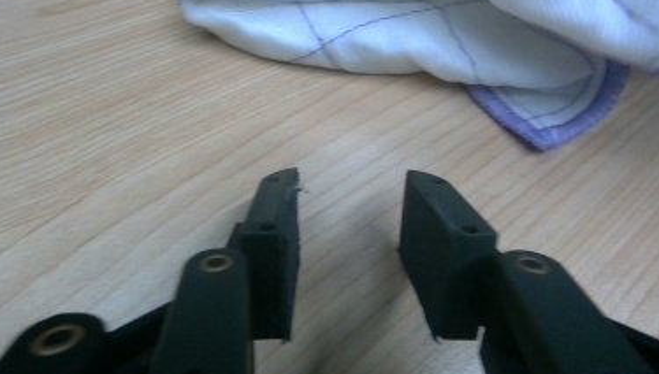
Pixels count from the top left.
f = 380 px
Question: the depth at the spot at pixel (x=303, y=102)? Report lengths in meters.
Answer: 0.137 meters

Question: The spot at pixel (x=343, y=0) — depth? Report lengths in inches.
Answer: 5.5 inches

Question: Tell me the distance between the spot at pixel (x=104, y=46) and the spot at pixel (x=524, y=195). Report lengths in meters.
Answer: 0.161 meters

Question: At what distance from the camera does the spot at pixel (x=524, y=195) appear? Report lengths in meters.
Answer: 0.124 meters

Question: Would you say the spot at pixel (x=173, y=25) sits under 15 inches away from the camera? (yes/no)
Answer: Yes

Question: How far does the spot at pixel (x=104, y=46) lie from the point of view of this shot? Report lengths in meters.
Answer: 0.143 meters

